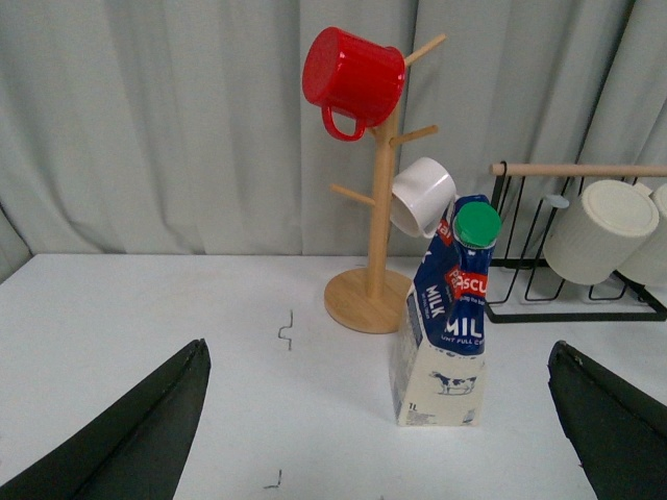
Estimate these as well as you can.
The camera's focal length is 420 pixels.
If the gripper moved right, as seen from its wrist camera, would that carry it toward the green cap at x=477, y=221? yes
Would a line sliding down from the top of the photo reach the green cap at x=477, y=221 before the cup? no
In a horizontally flipped copy of this photo, is the cup to the left or right of the green cap at x=477, y=221? right
If the photo is rotated 90 degrees clockwise, which ends up farther right: the cup or the green cap at x=477, y=221? the cup
